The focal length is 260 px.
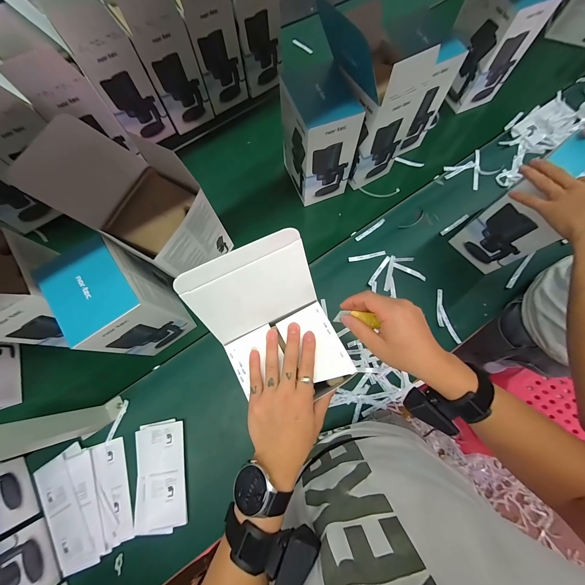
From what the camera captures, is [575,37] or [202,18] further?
[575,37]

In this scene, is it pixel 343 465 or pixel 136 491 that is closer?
pixel 343 465

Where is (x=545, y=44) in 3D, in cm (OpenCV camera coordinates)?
(82.0, -80.5, 85.5)

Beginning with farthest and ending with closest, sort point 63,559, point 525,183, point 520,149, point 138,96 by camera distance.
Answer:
point 520,149 → point 138,96 → point 63,559 → point 525,183

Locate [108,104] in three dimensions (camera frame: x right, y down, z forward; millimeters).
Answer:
(-417, -428, 599)

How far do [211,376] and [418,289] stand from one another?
1.678ft

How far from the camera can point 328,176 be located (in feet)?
1.982

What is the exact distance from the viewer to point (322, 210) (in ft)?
2.580

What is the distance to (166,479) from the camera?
1.693 feet

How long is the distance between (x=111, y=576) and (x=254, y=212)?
87.1 centimetres

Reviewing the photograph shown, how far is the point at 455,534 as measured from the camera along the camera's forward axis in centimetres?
22.5

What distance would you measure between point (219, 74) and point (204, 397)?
0.794 meters

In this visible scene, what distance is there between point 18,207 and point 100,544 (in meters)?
0.730

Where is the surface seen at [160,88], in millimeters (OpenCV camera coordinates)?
(-317, -491, 636)

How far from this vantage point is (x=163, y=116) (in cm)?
69.3

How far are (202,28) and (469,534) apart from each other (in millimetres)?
928

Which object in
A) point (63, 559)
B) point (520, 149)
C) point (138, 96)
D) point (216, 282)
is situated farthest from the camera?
point (520, 149)

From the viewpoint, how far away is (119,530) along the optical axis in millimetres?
500

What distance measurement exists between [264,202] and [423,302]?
0.543 m

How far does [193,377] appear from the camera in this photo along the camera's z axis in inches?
22.72

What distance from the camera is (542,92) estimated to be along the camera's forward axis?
0.990 m

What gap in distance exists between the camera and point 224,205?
0.797 meters

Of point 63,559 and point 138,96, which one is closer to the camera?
point 63,559
